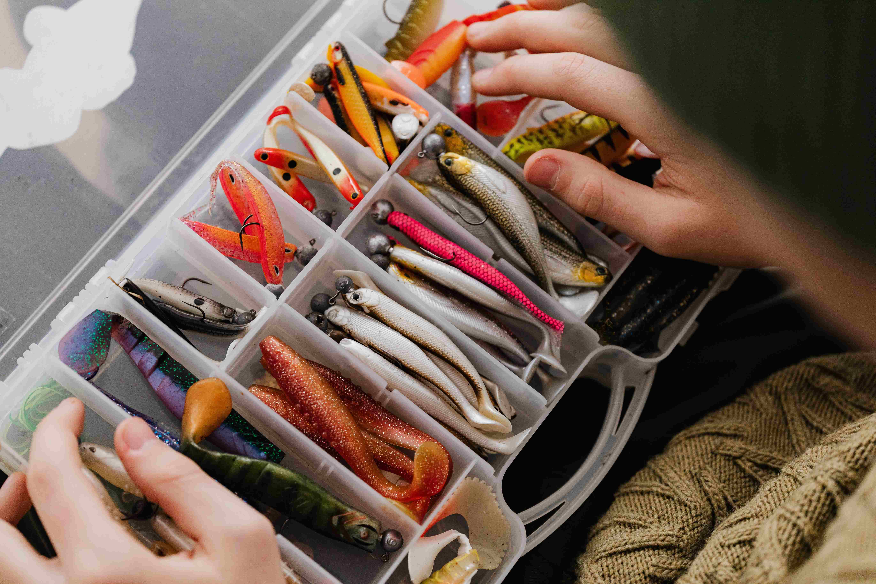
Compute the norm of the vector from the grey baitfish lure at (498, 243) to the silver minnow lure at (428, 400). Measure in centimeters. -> Roughly 7.5 cm
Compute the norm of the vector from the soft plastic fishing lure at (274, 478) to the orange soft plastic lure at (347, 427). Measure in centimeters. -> Roughly 3.4 cm
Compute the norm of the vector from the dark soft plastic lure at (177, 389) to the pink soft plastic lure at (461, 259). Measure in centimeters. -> Roughly 12.0 cm
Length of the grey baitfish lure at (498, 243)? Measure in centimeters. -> Roughly 9.4 cm
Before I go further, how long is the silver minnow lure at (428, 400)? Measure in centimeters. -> Roughly 7.8 cm
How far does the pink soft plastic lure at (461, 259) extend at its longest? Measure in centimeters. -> Roughly 9.1 cm
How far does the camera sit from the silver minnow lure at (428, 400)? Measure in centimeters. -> Roughly 31.1 cm
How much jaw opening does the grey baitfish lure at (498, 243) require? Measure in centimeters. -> Roughly 1.8 cm
